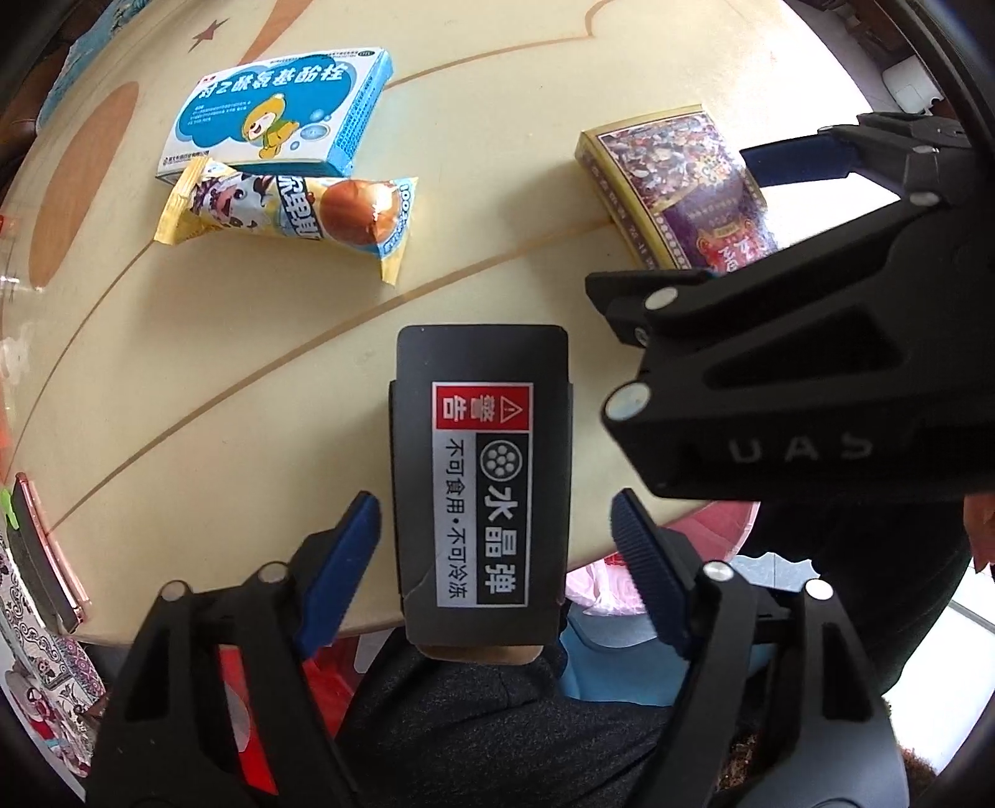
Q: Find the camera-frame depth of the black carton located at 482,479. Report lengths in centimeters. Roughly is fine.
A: 10 centimeters
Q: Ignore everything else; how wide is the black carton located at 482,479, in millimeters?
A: 50 millimeters
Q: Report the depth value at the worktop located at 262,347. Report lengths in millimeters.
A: 130 millimeters
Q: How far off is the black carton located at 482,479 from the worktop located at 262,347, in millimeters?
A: 102 millimeters
